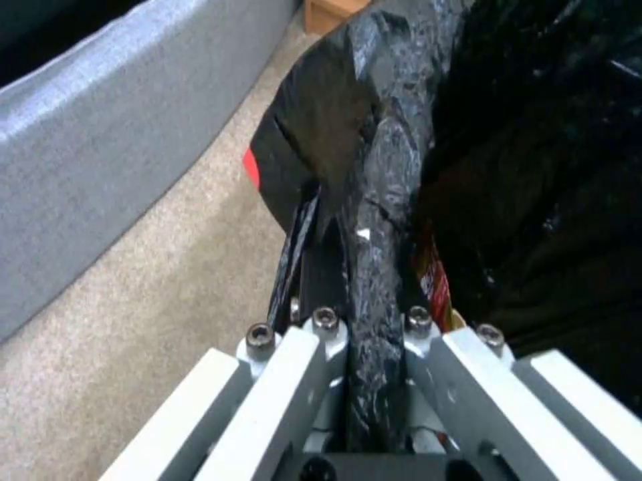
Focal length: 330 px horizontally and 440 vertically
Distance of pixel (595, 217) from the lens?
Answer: 0.204 m, roughly.
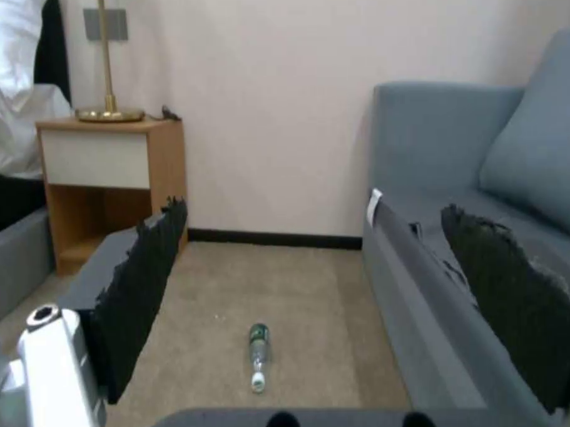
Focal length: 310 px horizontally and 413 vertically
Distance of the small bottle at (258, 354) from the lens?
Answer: 0.812 m, roughly.
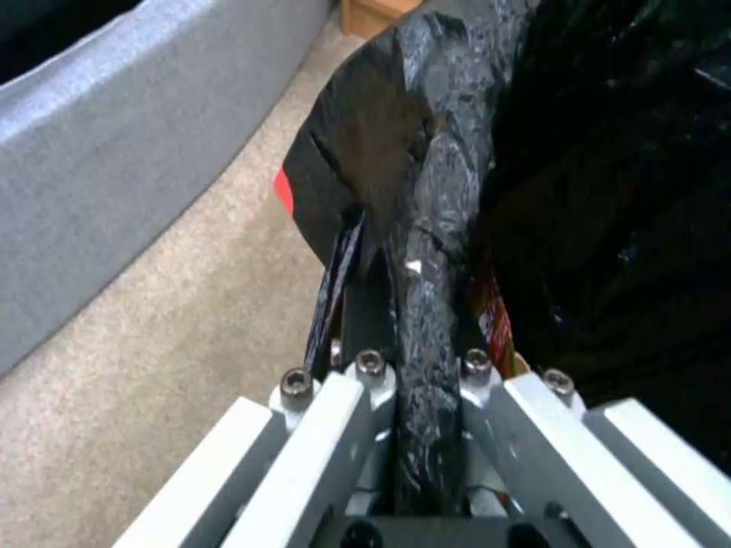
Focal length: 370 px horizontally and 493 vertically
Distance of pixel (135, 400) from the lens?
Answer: 0.395 m, roughly.
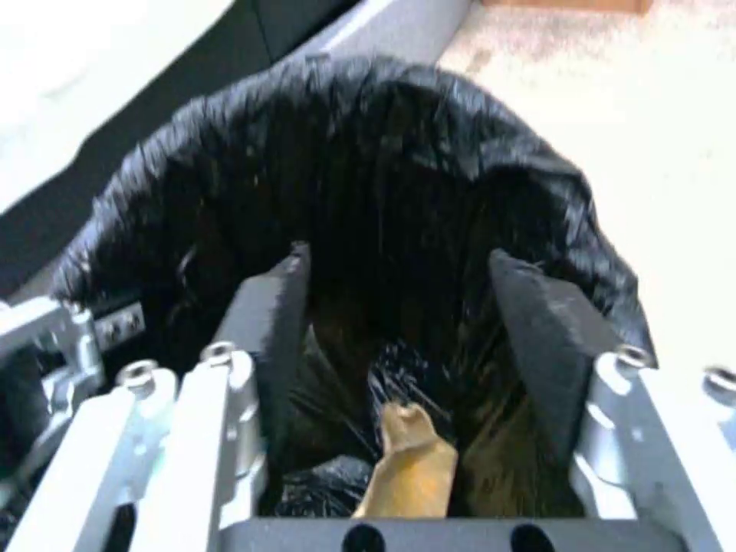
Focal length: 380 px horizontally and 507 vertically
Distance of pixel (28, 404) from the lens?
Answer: 0.136 m, roughly.
